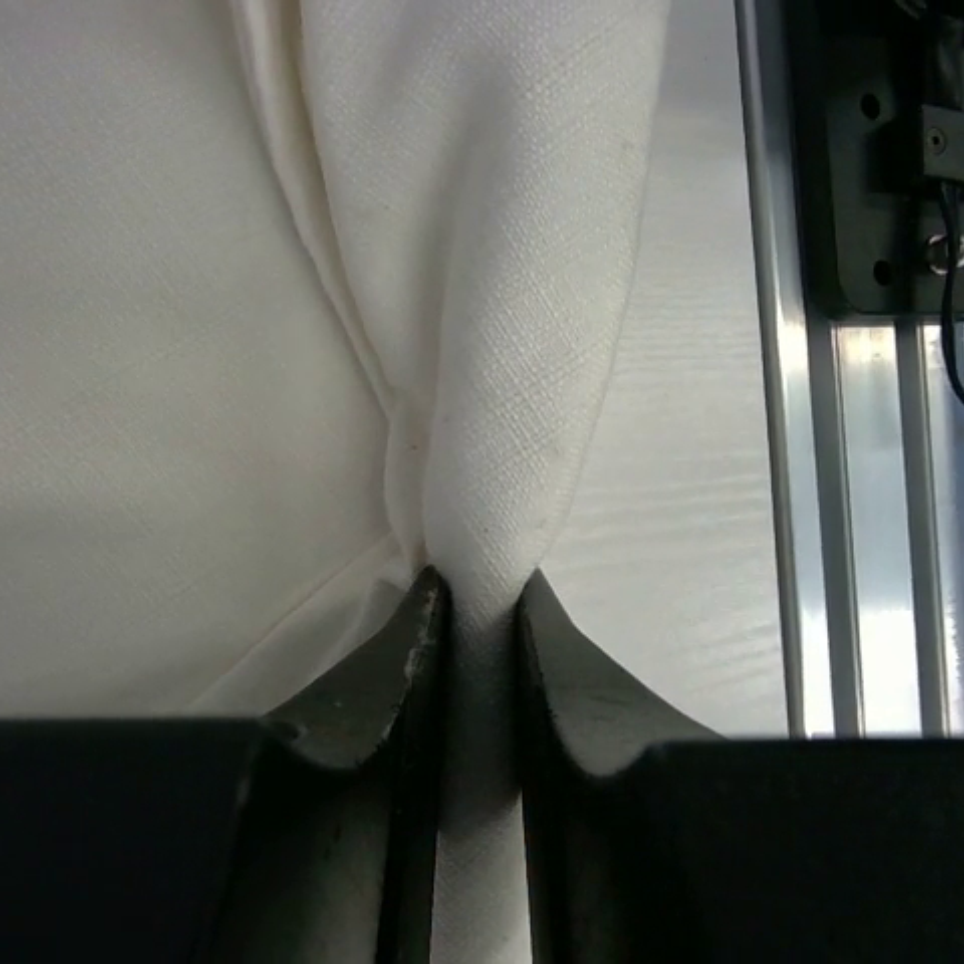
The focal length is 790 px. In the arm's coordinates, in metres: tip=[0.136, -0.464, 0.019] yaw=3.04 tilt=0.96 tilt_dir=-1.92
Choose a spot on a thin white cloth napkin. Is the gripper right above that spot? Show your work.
Thin white cloth napkin: at (458, 141)
Where the gripper would land: (476, 582)
Offset right in the picture ≈ -0.008 m
Offset up in the picture ≈ 0.078 m
Picture right, in the arm's axes = (cos(yaw), sin(yaw)) = (cos(3.04), sin(3.04)) = (-0.995, 0.101)
Picture up, in the arm's axes = (-sin(yaw), cos(yaw)) = (-0.101, -0.995)
Move = offset right × picture right + offset up × picture up = -0.008 × (-0.995, 0.101) + 0.078 × (-0.101, -0.995) = (0.000, -0.078) m
New position = tip + move = (0.136, -0.464) + (0.000, -0.078) = (0.136, -0.542) m
Length of the move = √(0.000² + (-0.078)²) = 0.078 m
Lined up (within 0.02 m)? 0.078 ≥ 0.02, so no
